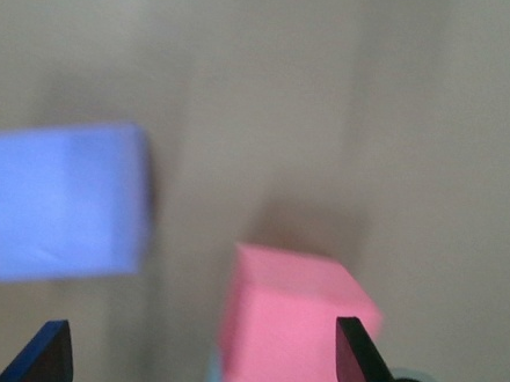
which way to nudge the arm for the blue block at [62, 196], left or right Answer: Left
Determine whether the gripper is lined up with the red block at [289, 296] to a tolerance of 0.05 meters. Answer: Yes
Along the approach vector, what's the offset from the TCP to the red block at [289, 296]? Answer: 25 millimeters
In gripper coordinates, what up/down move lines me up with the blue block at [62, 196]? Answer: Up 45 millimeters
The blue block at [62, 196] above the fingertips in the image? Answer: Yes
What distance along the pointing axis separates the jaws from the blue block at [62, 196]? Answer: 19 millimeters
